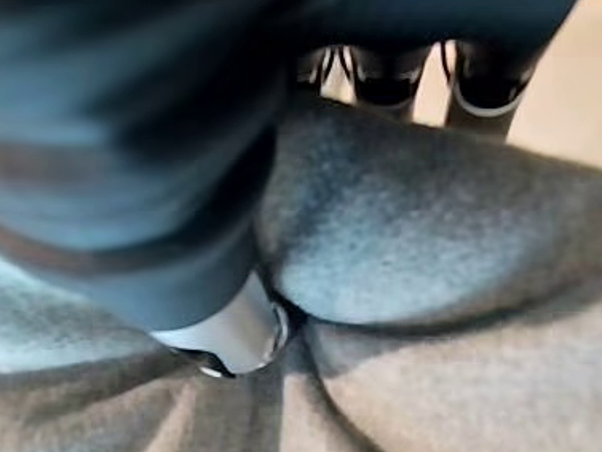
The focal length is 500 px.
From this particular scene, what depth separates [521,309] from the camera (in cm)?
8.6

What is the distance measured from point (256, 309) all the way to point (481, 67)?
6.5 centimetres

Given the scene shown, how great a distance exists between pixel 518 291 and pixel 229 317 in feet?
0.159

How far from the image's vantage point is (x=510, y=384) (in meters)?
0.083

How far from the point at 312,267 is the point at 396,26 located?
0.038 metres

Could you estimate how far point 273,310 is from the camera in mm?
93

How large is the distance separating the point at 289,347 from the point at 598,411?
54 millimetres

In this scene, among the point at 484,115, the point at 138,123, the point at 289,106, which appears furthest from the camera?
the point at 484,115

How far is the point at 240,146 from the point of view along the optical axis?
0.207 ft

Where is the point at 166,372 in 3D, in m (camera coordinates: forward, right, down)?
(0.093, -0.026, 0.028)

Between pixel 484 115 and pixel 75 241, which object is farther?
pixel 484 115

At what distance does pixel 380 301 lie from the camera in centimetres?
8.7

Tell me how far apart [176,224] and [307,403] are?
2.00 inches

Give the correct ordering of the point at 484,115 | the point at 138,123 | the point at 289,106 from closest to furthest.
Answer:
the point at 138,123
the point at 289,106
the point at 484,115

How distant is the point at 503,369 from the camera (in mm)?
83

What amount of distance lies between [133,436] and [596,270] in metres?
0.085

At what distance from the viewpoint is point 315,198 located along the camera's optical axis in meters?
0.082

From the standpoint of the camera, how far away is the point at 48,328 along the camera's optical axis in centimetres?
8.0

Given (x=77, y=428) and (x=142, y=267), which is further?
(x=77, y=428)

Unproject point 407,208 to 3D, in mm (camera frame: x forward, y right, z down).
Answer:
(82, 17, -2)

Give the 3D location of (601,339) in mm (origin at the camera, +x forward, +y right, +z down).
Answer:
(81, 48, 18)

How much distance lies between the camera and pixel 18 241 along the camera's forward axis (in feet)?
0.200

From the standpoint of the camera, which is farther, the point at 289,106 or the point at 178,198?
the point at 289,106
